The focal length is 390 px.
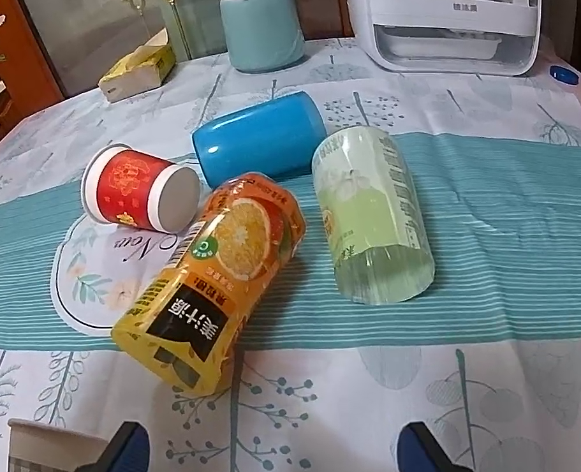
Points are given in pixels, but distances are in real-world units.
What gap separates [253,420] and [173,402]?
5.0 centimetres

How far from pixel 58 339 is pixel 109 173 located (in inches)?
5.28

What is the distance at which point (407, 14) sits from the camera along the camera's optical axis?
41.2 cm

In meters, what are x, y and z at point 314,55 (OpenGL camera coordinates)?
(0.039, 0.290, -0.575)

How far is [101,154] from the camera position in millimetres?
291

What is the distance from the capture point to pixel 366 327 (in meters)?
0.22

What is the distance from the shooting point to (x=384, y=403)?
0.19 m

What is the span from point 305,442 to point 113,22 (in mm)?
816

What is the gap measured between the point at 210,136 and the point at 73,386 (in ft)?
0.70

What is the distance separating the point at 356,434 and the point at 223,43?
0.73m

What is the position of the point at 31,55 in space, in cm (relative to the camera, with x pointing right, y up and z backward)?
(-54.0, 43.3, -65.0)

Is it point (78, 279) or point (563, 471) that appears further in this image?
point (78, 279)

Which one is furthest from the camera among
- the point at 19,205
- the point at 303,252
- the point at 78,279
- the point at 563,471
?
the point at 19,205

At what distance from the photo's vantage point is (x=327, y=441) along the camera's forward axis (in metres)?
0.17

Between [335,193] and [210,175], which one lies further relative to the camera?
[210,175]

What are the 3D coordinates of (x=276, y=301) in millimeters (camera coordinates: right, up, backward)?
(-9, -41, -245)

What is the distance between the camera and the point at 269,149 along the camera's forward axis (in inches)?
12.00

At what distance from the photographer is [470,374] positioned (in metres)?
0.19

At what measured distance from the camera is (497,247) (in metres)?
0.25

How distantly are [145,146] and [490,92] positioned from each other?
16.87 inches

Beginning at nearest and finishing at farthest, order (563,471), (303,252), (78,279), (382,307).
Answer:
1. (563,471)
2. (382,307)
3. (303,252)
4. (78,279)

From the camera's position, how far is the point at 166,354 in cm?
16.8

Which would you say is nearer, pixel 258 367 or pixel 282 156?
pixel 258 367
